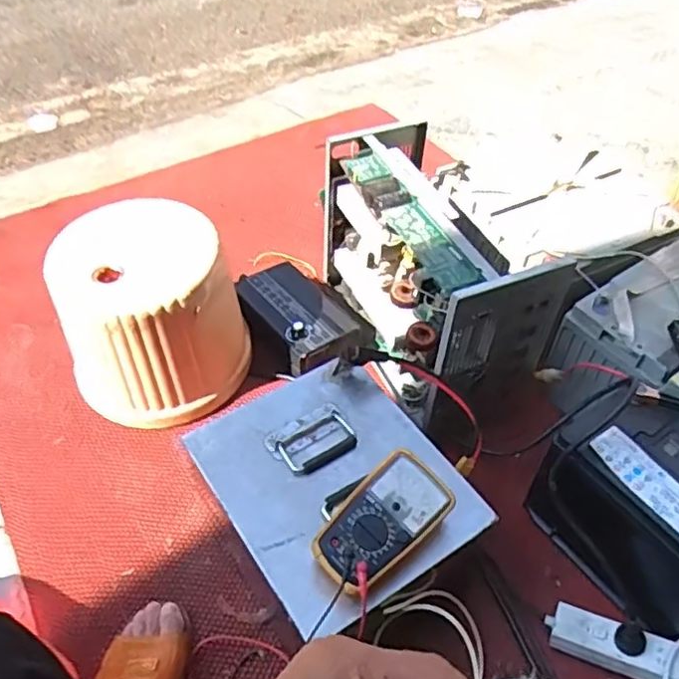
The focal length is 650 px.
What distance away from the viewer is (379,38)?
213.8 cm

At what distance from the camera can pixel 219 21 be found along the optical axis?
213.6 centimetres

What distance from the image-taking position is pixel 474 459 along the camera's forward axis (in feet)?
2.882

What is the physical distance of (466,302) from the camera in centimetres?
79.4

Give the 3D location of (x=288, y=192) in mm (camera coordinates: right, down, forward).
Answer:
(-115, -330, 1455)

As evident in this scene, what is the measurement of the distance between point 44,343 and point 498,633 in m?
0.875

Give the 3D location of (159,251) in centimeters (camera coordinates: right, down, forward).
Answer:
(-25.4, -12.5, 91.6)

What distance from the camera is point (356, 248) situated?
1069 millimetres

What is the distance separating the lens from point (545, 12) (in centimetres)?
233.9

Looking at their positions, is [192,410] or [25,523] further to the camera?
[192,410]

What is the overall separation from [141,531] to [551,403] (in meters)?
0.641

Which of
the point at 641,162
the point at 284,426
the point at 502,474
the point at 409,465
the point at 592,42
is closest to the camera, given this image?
the point at 409,465

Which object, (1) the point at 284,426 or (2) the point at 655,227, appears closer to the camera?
(1) the point at 284,426

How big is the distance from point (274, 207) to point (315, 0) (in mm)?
1233

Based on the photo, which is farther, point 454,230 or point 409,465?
point 454,230

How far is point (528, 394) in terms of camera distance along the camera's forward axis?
1025 mm

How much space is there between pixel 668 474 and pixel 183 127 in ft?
4.749

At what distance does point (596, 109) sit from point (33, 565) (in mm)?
1726

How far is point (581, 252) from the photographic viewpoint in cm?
104.2

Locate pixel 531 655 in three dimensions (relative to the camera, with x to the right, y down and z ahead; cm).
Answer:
(24.0, 39.6, 81.0)

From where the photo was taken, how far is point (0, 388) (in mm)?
1071

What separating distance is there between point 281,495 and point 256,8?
195.9 cm

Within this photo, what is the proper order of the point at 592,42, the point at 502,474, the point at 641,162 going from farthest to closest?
the point at 592,42 → the point at 641,162 → the point at 502,474
